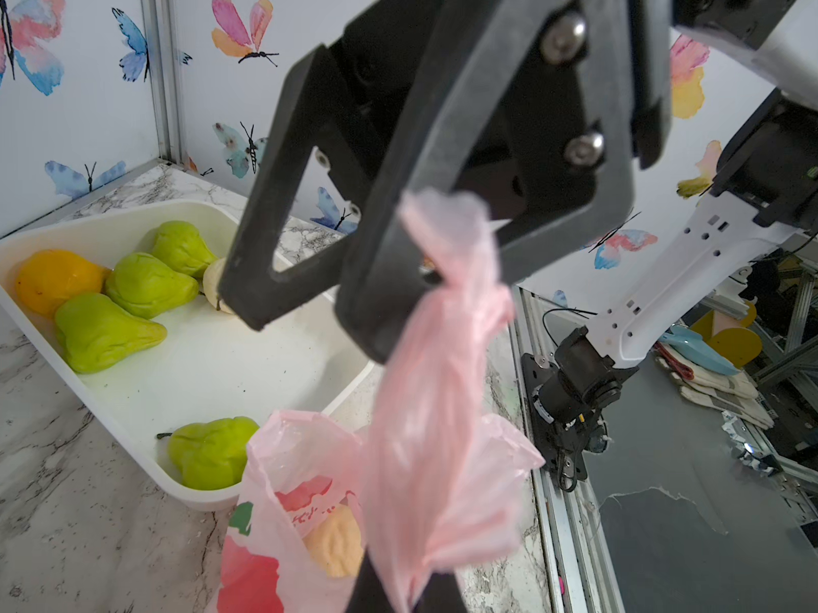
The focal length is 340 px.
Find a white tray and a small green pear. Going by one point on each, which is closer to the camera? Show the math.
White tray: at (219, 371), depth ≈ 40.0 cm
Small green pear: at (100, 335), depth ≈ 33.0 cm
Compare the depths: 33.0 < 40.0
Closer to the camera: small green pear
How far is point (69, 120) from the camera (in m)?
0.477
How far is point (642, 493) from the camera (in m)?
0.500
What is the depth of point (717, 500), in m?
0.543
